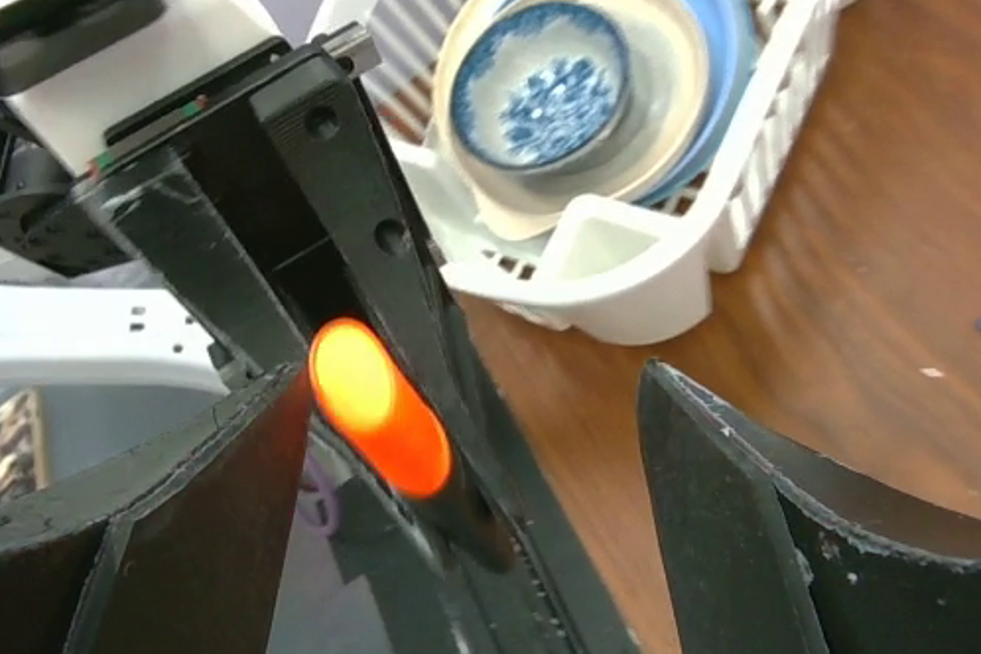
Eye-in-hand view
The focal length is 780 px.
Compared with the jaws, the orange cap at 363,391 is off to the left.
